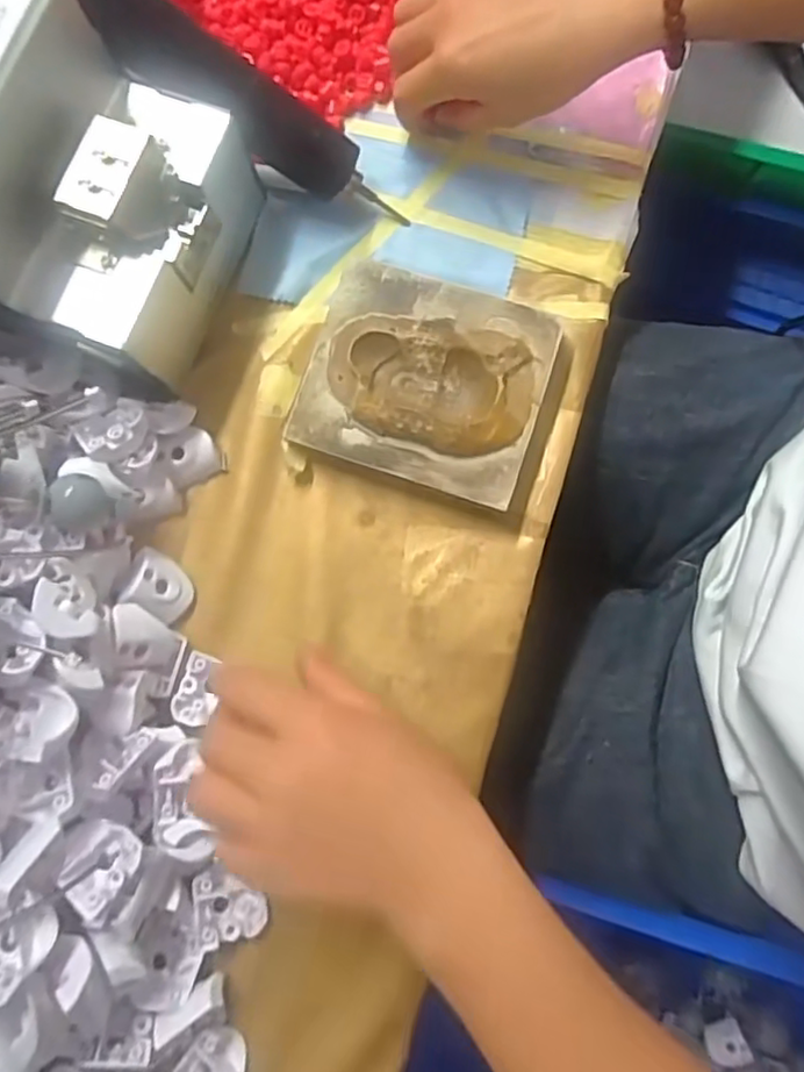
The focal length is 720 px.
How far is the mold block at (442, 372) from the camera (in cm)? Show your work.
Edges: (313, 349), (551, 430)
True size ≈ 12.7 cm
Apparent size = √((551 - 313)² + (430 - 349)²) = 251 px
Depth = focal length × true size / apparent size = 720 × 12.7 / 251 = 36.4 cm
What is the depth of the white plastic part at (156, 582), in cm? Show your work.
Edges: (130, 573), (193, 603)
True size ≈ 3.5 cm
Apparent size = √((193 - 130)² + (603 - 573)²) = 70 px
Depth = focal length × true size / apparent size = 720 × 3.5 / 70 = 36.0 cm
